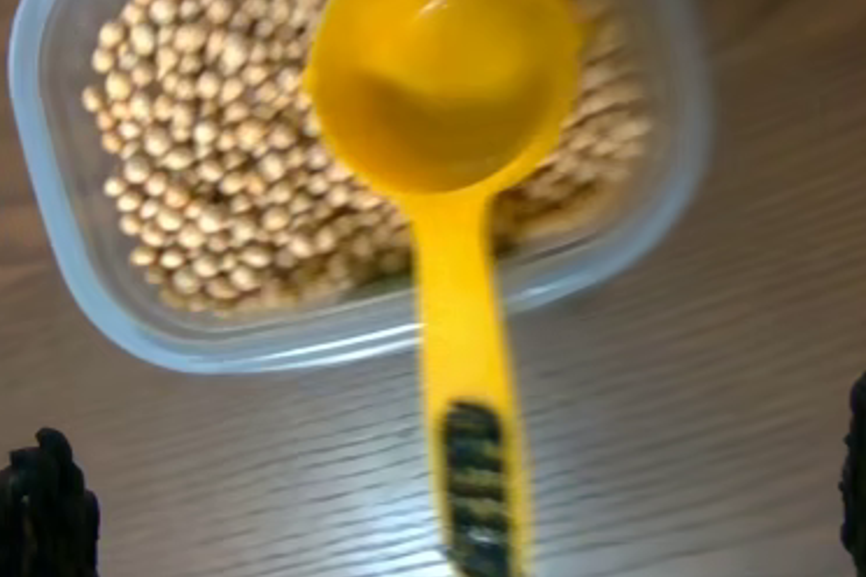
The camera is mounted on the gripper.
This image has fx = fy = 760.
**Question:** How far do I need to slide sideways to line up with the yellow scoop at (450, 36), in cm? Use signs: + is right.
**Answer:** 0.2

**Question:** how far do I still have to push forward to be even with the yellow scoop at (450, 36)
Report lengths in cm.
**Answer:** 11.7

**Question:** quick one: wrist camera frame, up or down for the fingers to point at the yellow scoop at (450, 36)
**Answer:** up

